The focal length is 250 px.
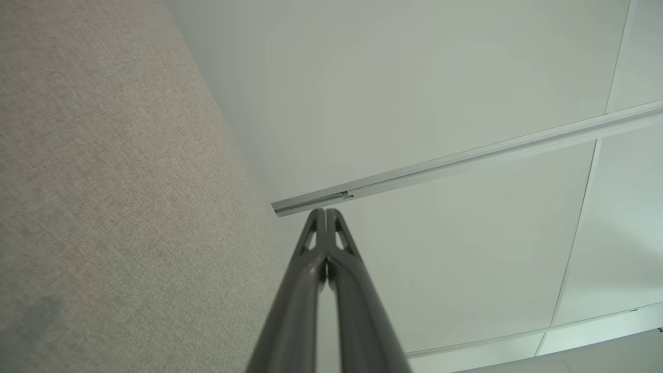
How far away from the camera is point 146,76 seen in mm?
237

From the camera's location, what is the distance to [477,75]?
0.650 meters

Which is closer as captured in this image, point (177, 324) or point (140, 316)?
point (140, 316)

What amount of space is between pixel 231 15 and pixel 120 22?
1.355 ft

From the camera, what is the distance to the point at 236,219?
0.324 metres

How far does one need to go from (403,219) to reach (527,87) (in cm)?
52.0

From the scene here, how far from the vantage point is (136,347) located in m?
0.159

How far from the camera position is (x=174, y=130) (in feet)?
0.839

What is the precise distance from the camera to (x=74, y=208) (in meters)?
0.145

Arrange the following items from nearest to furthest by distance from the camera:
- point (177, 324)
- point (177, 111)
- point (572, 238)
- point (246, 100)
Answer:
point (177, 324) < point (177, 111) < point (246, 100) < point (572, 238)

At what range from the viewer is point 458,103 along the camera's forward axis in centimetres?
68.7

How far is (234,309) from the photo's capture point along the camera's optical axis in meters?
0.267

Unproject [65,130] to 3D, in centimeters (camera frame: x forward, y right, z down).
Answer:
(15.1, -17.0, -4.3)

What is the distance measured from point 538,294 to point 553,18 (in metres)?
1.022

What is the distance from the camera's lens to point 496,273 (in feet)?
3.300

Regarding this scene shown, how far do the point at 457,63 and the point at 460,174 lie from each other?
0.330 m

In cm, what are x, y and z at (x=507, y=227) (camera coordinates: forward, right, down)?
(92.4, 64.7, 10.9)

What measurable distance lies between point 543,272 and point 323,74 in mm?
1116

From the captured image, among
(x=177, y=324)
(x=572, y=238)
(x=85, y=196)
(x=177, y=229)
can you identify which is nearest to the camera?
(x=85, y=196)

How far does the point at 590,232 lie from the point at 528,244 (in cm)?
21.9

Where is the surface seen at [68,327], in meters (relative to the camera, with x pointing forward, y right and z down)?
(0.127, -0.143, 0.070)

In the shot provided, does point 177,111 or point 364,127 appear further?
point 364,127

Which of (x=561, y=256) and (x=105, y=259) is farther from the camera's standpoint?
(x=561, y=256)
